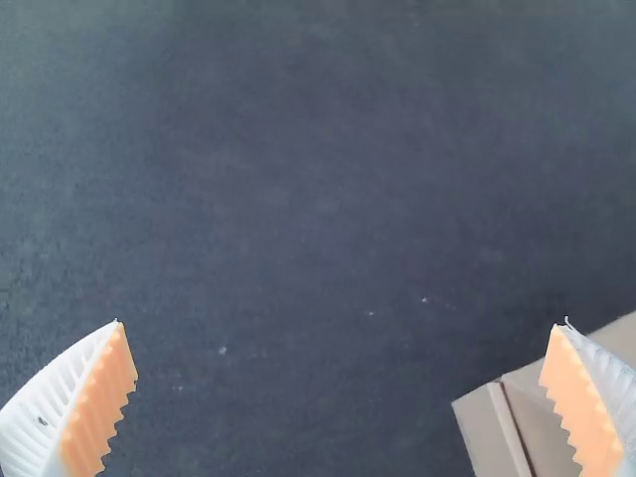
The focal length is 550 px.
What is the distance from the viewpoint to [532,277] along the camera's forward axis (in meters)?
0.350

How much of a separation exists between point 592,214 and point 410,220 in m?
0.142

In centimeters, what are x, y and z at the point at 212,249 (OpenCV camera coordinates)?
(-8.6, 0.1, 35.4)

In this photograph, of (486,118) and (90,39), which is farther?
(90,39)

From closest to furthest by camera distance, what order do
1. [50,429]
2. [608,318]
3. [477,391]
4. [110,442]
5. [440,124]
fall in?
[50,429] → [477,391] → [110,442] → [608,318] → [440,124]

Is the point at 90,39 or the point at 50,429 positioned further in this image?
the point at 90,39

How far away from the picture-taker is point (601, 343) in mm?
241

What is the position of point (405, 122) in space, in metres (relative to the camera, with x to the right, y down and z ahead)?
(0.047, -0.093, 0.398)

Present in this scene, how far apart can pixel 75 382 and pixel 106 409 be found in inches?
0.46

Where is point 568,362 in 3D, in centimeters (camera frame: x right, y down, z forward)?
(5.0, 2.5, 11.1)

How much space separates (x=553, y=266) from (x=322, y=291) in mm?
158

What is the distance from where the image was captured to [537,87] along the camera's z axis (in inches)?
16.46

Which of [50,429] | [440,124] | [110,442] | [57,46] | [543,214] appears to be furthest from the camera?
[57,46]

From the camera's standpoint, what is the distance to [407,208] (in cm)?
36.9

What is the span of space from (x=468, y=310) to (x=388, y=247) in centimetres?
6.7

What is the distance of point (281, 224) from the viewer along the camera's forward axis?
14.29 inches

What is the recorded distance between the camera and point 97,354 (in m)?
0.109

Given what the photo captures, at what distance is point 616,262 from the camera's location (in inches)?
14.01

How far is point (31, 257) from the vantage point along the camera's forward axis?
0.349m

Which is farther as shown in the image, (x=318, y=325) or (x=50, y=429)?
(x=318, y=325)

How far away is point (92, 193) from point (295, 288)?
173 mm

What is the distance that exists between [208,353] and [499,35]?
360 millimetres

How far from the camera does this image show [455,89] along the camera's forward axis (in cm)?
41.3
